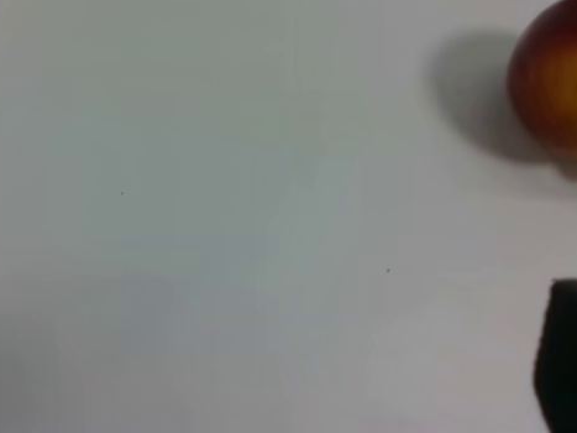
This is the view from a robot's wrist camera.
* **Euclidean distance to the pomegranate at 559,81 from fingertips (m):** 0.287
